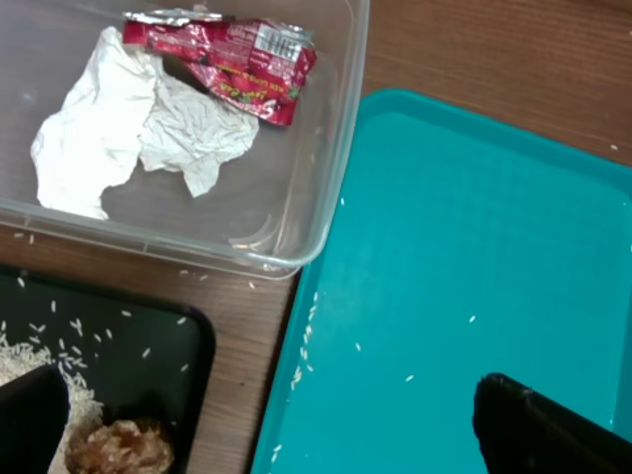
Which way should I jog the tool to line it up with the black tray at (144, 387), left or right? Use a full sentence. The lateral correction needed for the black tray at (144, 387) is to the left.
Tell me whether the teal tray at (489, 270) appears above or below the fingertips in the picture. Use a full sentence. In the picture, the teal tray at (489, 270) is above the fingertips.
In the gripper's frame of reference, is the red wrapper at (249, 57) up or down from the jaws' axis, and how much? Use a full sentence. In the gripper's own frame, the vertical correction needed to align with the red wrapper at (249, 57) is 5.3 centimetres up.
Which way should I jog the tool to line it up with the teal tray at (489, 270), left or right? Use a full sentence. The lateral correction needed for the teal tray at (489, 270) is to the right.
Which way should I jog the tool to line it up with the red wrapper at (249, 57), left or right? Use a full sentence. The lateral correction needed for the red wrapper at (249, 57) is to the left.
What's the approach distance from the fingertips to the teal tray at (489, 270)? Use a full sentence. The along-axis distance from the fingertips to the teal tray at (489, 270) works out to 23.5 centimetres.
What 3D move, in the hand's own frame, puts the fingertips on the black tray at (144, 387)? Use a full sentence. Using the gripper's own axes, the move from the fingertips to the black tray at (144, 387) is 9.0 centimetres left, 15.6 centimetres down and 15.4 centimetres forward.
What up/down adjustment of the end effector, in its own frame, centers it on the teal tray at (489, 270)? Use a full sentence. For the arm to point straight at the teal tray at (489, 270), its up/down shift in the tool frame is 10.7 centimetres down.
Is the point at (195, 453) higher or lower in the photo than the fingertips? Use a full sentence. The point at (195, 453) is lower in the photo.
